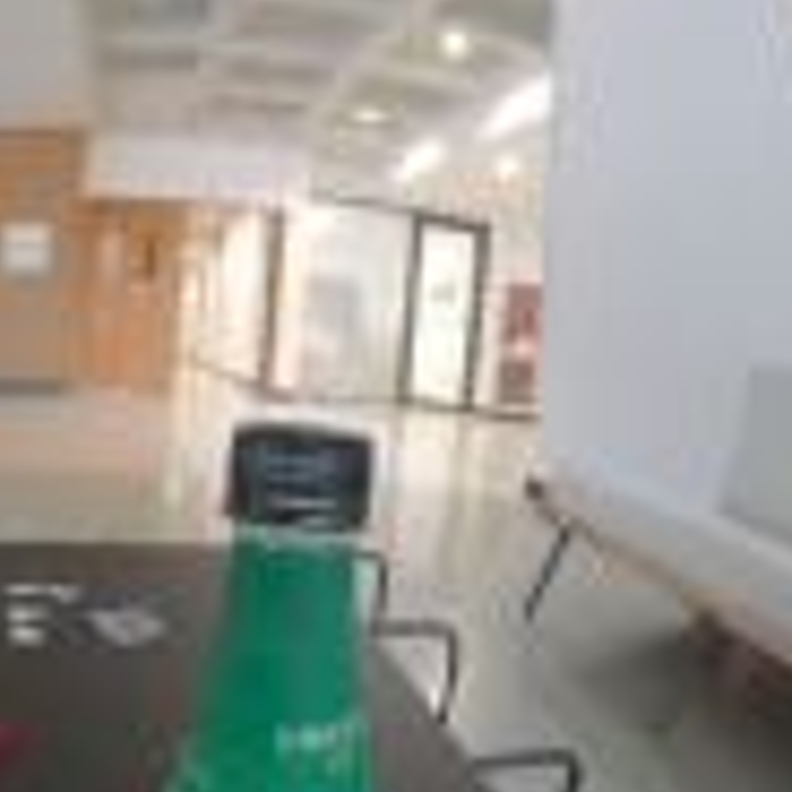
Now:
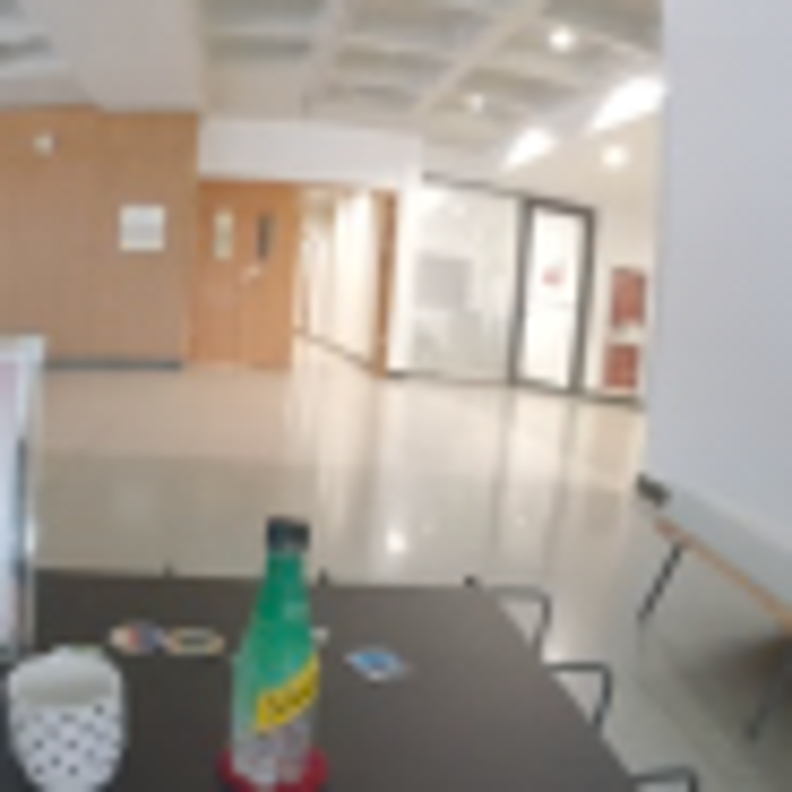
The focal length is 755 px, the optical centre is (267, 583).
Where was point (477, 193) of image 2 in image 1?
[367, 211]
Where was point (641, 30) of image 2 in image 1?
[536, 29]
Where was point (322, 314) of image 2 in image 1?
[210, 339]
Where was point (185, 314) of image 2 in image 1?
[68, 336]
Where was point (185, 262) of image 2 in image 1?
[69, 284]
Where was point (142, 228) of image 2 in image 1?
[27, 248]
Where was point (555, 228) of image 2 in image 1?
[447, 245]
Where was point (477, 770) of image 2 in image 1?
hidden
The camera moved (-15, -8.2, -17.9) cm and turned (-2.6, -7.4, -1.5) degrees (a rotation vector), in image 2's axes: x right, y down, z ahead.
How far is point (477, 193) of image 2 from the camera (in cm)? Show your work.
Same point in image 1: (367, 211)
Lens distortion: too large to triangulate
Depth by eye ≈ 620.8 cm
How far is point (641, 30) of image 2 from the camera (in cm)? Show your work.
Same point in image 1: (536, 29)
Lens distortion: too large to triangulate
Depth by eye ≈ 353.5 cm
